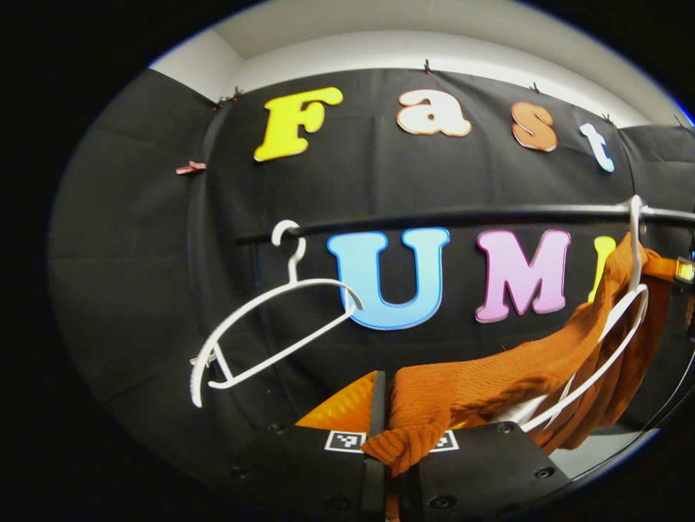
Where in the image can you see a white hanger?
[615,341]

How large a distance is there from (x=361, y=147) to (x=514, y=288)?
65.8 cm

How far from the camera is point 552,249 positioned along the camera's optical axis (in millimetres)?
496

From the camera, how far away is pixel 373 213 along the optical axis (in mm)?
609

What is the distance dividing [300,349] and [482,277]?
60.0 cm

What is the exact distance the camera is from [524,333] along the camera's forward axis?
544 millimetres

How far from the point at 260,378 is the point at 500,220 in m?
0.859

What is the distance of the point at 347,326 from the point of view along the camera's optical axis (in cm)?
64.3

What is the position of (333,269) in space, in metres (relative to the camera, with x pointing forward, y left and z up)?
(0.638, 0.040, -0.026)

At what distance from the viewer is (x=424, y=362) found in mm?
615

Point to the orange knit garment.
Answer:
(507, 377)

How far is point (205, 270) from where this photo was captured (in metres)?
0.729

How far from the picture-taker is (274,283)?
0.661m

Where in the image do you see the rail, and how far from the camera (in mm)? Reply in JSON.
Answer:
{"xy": [507, 214], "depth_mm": 148}

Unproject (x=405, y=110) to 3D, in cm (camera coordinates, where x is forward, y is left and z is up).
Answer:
(57.5, -15.7, 54.7)

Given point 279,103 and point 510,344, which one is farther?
point 279,103

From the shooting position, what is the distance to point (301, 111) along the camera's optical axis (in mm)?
636

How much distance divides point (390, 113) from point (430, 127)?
0.456 ft

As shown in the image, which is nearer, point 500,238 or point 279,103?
point 500,238
